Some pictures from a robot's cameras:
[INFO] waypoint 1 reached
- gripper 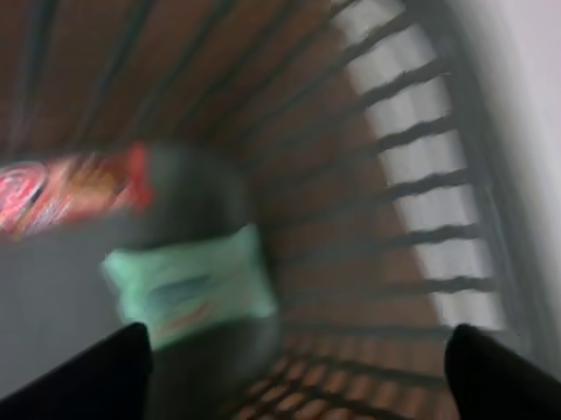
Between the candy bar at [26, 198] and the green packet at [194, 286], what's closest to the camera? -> candy bar
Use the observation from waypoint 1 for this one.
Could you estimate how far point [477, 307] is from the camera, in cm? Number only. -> 24.7
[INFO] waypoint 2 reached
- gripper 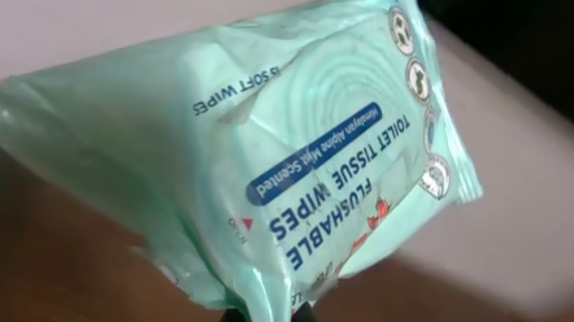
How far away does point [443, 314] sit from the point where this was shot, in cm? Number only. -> 85.2
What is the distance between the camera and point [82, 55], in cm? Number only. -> 53.4
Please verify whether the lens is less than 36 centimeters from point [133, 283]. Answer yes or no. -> no
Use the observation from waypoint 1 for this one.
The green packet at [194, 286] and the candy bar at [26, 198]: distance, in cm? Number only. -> 14.6
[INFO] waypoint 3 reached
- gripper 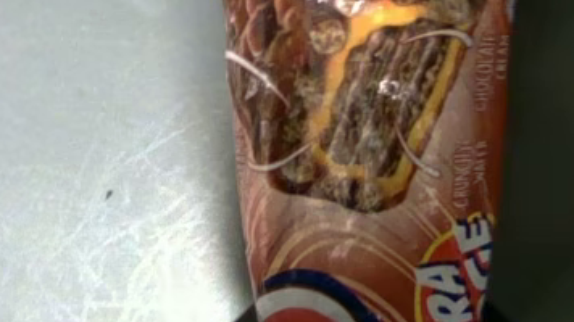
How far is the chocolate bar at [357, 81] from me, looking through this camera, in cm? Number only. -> 6.0
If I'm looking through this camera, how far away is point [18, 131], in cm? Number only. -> 10.7
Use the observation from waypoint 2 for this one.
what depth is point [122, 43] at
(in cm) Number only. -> 52.9
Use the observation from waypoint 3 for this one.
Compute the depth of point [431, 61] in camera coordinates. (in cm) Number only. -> 6.0
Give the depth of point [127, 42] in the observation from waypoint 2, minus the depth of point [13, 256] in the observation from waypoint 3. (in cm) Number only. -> 41.5
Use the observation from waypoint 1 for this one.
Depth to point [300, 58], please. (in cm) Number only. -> 25.1
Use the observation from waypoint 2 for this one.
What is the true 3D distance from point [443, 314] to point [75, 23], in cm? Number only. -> 82.1
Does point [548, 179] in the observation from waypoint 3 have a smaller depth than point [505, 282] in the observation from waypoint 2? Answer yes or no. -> yes
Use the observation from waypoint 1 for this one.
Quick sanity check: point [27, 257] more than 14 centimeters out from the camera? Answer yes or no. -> yes
